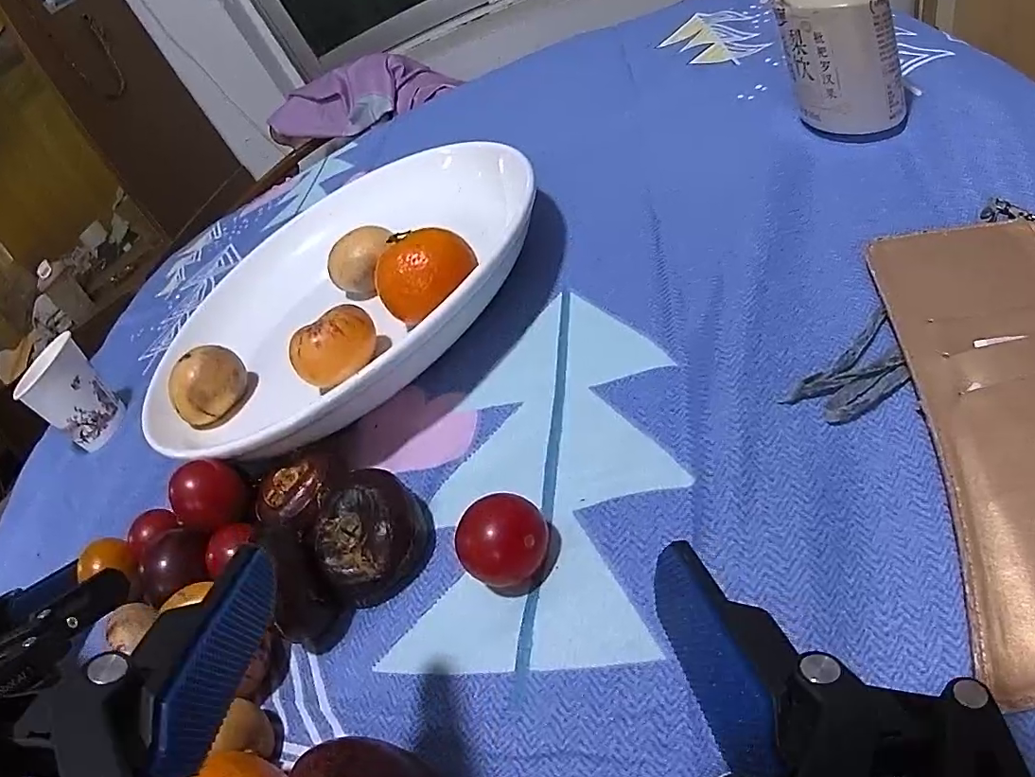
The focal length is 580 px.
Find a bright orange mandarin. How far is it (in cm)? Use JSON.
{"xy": [424, 265], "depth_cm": 23.8}
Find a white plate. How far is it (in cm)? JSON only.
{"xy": [476, 193], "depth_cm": 33.1}
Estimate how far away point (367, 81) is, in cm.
102.7
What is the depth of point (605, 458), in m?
0.182
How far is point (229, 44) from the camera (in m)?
1.201
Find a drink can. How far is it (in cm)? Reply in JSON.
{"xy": [833, 18], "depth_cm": 18.4}
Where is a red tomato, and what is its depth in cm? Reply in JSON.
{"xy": [502, 535], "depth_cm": 15.7}
